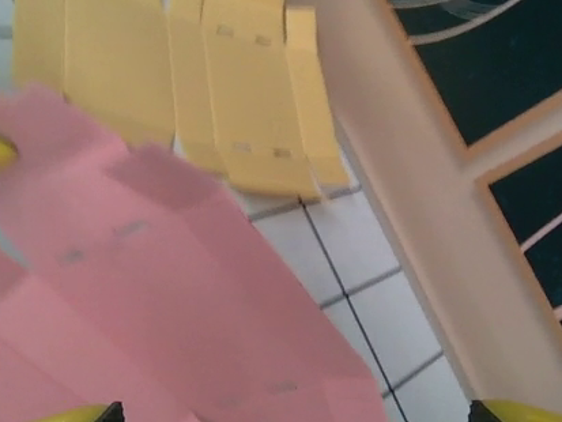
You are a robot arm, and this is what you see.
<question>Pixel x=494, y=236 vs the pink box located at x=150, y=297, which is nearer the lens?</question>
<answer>the pink box located at x=150, y=297</answer>
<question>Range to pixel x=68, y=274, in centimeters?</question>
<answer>approx. 30.0 cm</answer>
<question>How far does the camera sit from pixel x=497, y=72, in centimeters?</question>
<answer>approx. 52.0 cm</answer>
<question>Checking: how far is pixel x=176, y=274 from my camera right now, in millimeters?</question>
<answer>approx. 282 mm</answer>
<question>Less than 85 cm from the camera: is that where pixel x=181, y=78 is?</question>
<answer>yes</answer>
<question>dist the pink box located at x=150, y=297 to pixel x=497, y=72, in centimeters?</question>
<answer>approx. 40.1 cm</answer>
